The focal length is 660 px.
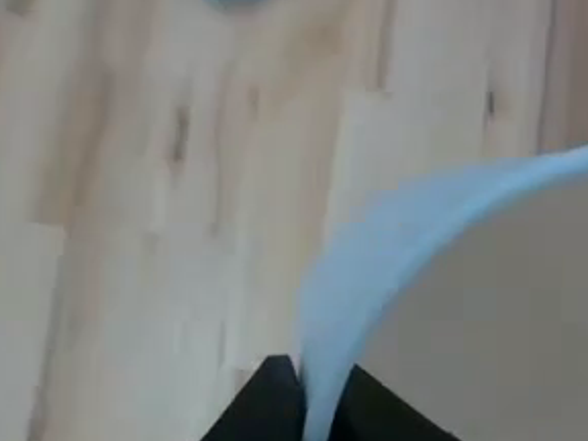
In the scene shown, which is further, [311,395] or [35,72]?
[35,72]

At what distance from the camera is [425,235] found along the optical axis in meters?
0.083

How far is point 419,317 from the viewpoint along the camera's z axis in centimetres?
12.7

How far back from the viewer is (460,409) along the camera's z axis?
0.433 ft

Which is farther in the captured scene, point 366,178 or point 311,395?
point 366,178

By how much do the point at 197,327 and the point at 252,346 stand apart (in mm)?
29

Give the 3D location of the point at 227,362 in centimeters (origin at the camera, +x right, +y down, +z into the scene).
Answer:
(-3.3, 7.1, 32.3)

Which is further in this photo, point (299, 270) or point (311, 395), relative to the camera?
point (299, 270)

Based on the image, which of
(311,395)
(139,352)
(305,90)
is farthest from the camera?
(305,90)

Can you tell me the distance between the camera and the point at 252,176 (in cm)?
34.3

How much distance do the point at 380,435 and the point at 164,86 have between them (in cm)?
30.9

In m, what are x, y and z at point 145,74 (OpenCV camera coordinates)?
(-0.081, -0.079, 0.360)

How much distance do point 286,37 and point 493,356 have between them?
26.0 cm

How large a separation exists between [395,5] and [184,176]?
14.1cm

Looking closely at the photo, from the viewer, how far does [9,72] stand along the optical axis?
0.367 meters

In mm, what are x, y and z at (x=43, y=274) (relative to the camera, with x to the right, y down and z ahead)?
(-133, 29, 340)

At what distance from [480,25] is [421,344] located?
0.860ft

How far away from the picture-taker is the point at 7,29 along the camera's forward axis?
0.373 meters

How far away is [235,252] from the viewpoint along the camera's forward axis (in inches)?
13.18

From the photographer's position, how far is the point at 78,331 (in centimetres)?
33.2

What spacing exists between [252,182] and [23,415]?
0.169 metres

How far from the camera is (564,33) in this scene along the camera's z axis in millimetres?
346

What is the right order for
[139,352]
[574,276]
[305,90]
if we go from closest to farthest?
[574,276] → [139,352] → [305,90]
